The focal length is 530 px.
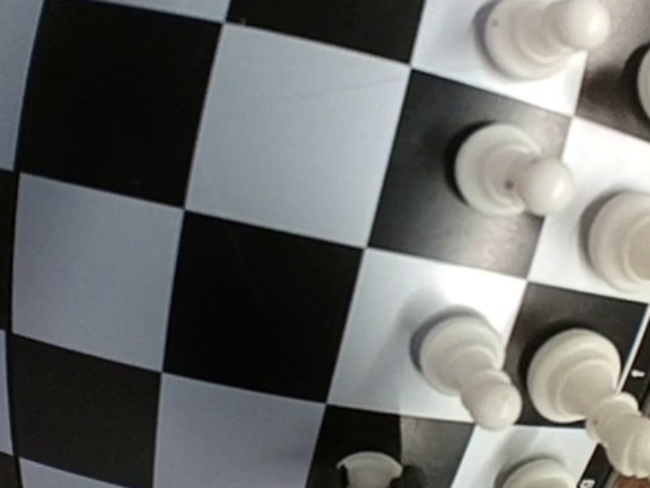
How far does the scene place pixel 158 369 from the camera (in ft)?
0.310

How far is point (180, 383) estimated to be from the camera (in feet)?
0.313

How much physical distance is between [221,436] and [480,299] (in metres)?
0.057

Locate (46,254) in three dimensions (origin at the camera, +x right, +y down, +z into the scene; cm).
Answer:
(-5.1, 0.2, 8.8)

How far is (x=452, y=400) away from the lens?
9.9cm

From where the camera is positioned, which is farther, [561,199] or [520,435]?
[520,435]

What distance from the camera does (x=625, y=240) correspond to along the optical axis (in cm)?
8.4

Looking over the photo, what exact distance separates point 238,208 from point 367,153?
23 mm

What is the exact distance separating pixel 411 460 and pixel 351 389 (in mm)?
22

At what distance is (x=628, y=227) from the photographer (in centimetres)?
8.3

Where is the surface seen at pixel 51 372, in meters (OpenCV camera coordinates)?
(-0.054, 0.026, 0.094)

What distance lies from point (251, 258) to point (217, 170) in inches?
0.63

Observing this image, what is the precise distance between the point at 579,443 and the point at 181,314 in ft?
0.295

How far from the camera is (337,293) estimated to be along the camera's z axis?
0.303 ft

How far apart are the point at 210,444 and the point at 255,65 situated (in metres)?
0.072

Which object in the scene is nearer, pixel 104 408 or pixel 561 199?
pixel 561 199

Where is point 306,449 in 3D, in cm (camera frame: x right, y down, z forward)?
(-0.4, 4.1, 10.0)

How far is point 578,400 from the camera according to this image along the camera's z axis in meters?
0.088

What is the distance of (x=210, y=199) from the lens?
0.087 metres

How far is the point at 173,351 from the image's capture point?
94 millimetres

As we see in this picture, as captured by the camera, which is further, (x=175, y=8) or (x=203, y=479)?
(x=203, y=479)
